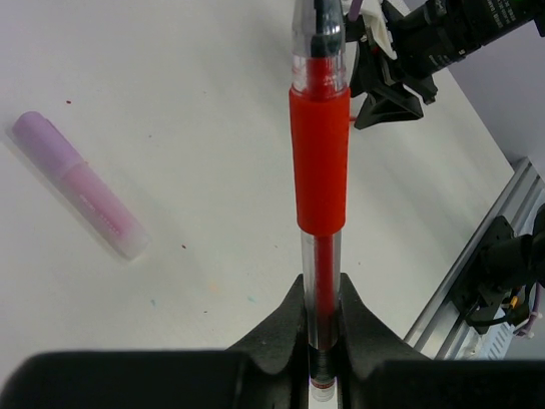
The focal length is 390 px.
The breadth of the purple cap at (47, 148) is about 3 cm.
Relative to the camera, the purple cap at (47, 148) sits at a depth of 26 cm.
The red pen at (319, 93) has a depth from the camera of 6 cm.
